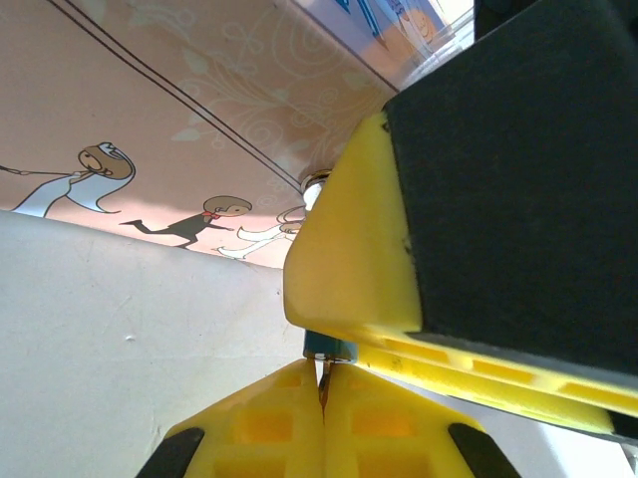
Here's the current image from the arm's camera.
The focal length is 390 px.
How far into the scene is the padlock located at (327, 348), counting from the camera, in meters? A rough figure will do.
Approx. 0.09 m.
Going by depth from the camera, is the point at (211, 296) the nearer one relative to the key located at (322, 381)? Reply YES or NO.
NO.
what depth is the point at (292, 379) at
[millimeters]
Approx. 81 mm.
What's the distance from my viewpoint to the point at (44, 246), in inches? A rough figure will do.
Approx. 4 in.
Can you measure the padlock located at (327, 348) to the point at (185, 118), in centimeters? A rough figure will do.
Approx. 6 cm.
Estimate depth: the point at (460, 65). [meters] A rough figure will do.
Approx. 0.06 m.
